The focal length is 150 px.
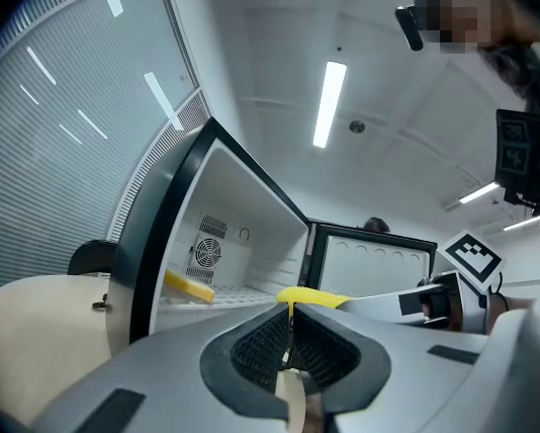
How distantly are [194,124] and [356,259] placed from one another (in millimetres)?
1769

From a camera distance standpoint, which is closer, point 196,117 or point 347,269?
point 347,269

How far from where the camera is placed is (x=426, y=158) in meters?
2.07

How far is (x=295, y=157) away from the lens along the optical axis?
10.828 feet

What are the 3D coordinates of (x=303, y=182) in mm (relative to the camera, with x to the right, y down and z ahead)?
(696, -714, 3096)

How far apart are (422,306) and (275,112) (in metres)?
3.06

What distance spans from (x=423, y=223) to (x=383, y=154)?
5.984 feet

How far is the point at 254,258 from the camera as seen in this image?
1.735ft

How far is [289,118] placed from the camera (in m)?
2.50

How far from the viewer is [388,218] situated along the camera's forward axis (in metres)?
2.63

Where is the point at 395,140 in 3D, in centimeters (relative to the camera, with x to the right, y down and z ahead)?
(228.0, -147.6, 212.7)

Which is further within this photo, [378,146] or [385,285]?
[378,146]

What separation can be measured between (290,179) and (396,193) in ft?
7.92

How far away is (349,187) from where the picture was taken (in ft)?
9.56

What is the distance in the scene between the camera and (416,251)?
0.33 m

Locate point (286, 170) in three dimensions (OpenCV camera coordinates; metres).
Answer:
(0.349, -1.002, 3.235)

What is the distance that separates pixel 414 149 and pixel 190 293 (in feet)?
12.13

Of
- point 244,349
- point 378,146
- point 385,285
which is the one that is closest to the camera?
point 244,349

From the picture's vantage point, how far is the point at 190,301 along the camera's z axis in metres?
0.21

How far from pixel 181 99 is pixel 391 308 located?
5.755 ft

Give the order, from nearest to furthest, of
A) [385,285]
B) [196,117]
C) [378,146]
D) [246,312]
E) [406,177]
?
[246,312]
[385,285]
[196,117]
[378,146]
[406,177]

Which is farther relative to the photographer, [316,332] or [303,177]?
[303,177]

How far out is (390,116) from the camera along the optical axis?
1877 mm
